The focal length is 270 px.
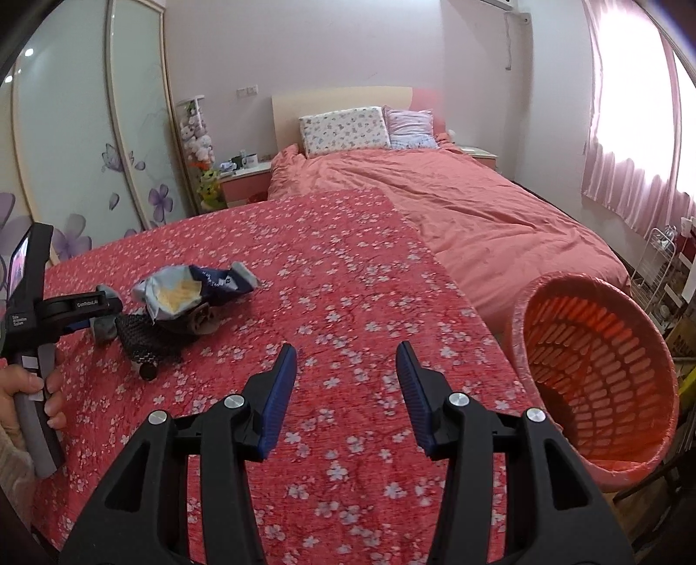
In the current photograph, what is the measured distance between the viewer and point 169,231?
414mm

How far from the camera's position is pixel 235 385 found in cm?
17.9

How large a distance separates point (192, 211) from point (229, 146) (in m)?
0.67

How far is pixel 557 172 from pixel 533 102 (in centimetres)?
81.8

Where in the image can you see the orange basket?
[600, 374]

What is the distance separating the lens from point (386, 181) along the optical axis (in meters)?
1.29

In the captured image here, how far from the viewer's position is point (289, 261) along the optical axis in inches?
11.99

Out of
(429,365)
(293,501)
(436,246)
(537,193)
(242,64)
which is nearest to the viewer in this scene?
(293,501)

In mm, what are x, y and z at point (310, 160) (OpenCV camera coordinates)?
(-261, -828, 1674)

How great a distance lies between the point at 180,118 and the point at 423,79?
6.821 feet

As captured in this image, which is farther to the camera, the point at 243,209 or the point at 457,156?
the point at 457,156

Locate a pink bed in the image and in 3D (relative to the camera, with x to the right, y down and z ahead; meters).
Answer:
(456, 204), at (0.457, -0.331, 1.040)

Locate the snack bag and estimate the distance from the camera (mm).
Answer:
[187, 296], 202 mm

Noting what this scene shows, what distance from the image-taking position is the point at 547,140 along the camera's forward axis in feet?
6.09

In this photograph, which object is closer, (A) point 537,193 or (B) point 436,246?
(B) point 436,246

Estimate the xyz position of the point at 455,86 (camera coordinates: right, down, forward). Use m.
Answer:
(0.998, -1.837, 1.869)

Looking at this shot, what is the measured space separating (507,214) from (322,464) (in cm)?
113.7

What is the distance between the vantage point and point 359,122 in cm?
179.0

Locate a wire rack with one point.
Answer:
[661,270]

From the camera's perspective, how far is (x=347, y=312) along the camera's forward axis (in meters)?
0.24

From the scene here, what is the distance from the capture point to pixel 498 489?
107mm
